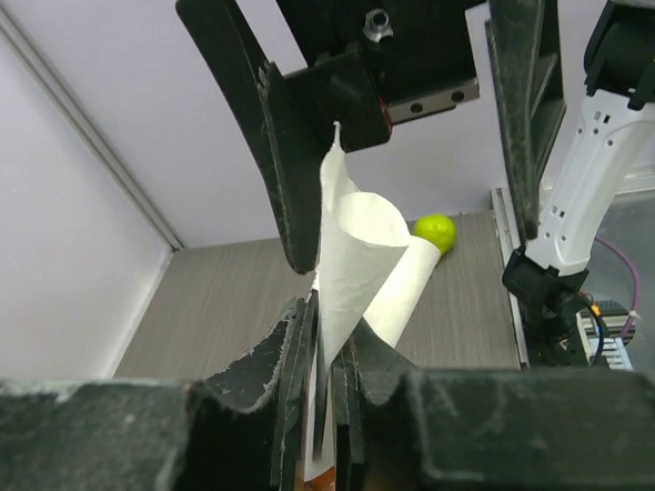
<question>So how far away from us is point 102,342 in this picture? Reply in plain English.</question>
<answer>Estimated at 0.830 m.</answer>
<question>Camera-to-point 538,268 range? Reply in plain English.</question>
<answer>The camera is 0.507 m from point 538,268.</answer>
<question>I want to know how far point 420,28 is from the camera. Reply in plain English.</question>
<answer>Estimated at 0.185 m.</answer>
<question>Say the depth of point 441,167. Reply in plain English.</question>
<answer>0.811 m.</answer>
